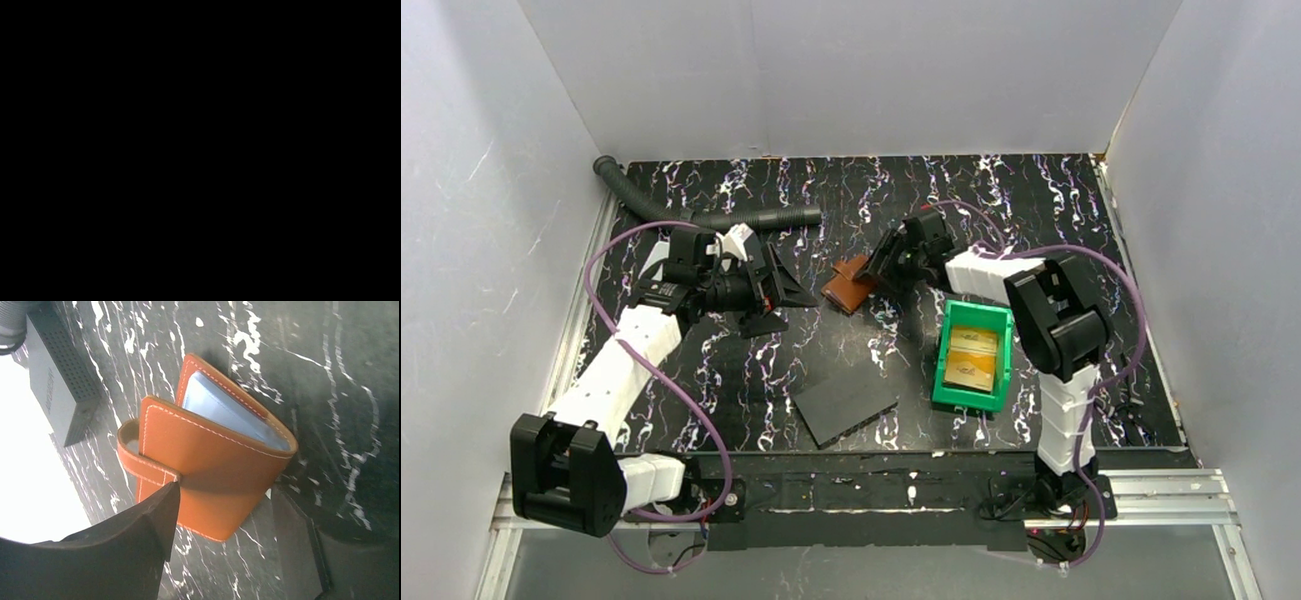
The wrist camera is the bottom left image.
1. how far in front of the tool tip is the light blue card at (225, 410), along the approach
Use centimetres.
Around 1.9 centimetres to go.
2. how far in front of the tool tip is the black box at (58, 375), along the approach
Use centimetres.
Around 15.3 centimetres to go.
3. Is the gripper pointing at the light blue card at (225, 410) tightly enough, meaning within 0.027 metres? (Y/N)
N
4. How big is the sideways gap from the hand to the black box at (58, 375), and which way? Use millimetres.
From here, 162 millimetres left.
